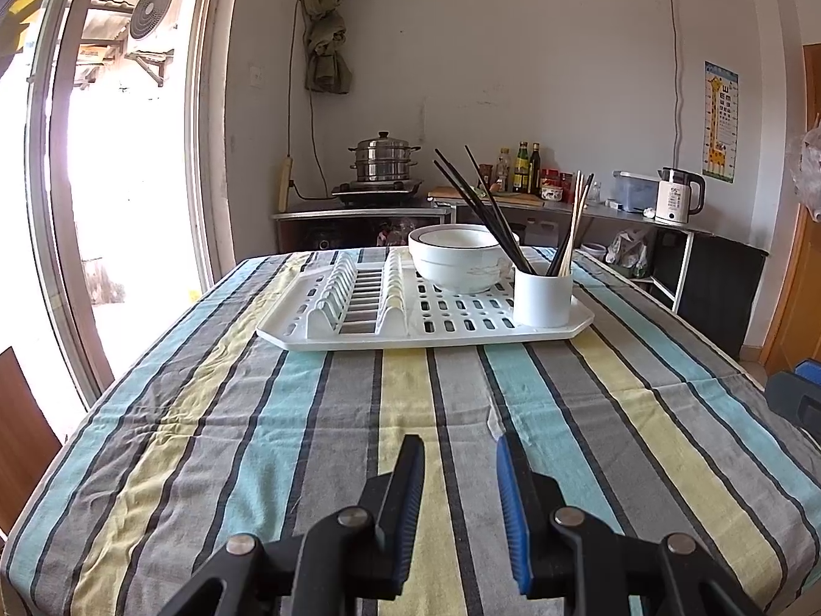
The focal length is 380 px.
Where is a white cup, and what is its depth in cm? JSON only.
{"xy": [543, 299], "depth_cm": 40.1}
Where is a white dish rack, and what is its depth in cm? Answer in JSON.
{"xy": [347, 304], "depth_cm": 47.0}
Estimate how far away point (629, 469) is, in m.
0.24
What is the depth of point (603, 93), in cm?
142.6
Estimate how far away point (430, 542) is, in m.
0.19
